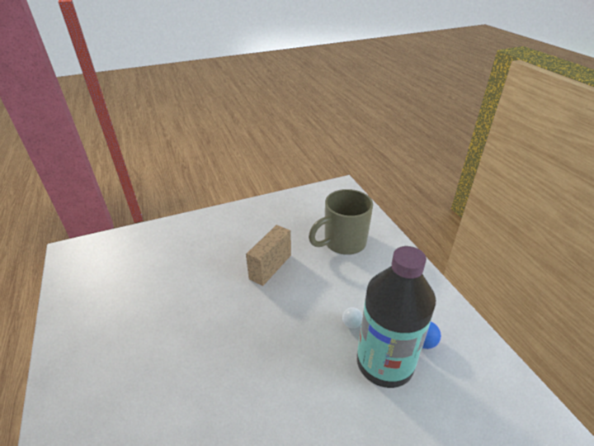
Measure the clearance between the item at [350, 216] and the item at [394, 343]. 0.149 meters
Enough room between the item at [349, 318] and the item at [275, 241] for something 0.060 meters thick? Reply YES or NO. YES
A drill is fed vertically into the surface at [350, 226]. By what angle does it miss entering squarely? 89 deg
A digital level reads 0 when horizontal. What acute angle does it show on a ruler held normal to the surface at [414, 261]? 90 deg
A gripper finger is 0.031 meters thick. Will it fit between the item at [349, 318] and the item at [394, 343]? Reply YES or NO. NO
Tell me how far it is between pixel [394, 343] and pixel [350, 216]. 0.217 meters
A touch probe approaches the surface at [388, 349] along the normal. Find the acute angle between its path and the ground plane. 0 deg
